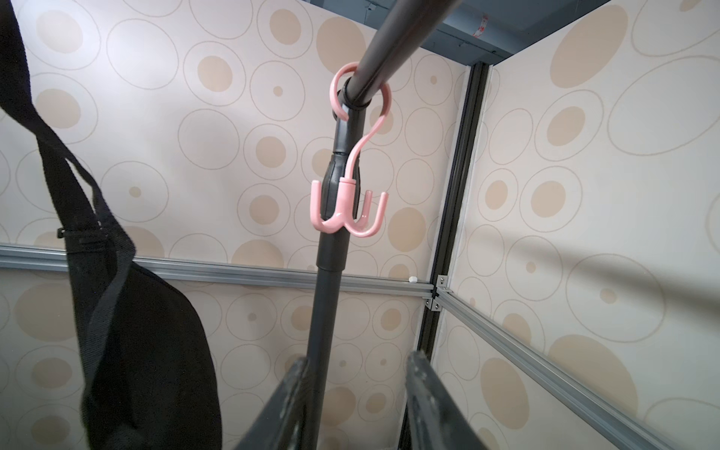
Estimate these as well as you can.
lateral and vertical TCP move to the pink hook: left 14 mm / up 7 mm
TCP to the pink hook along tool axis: 106 mm
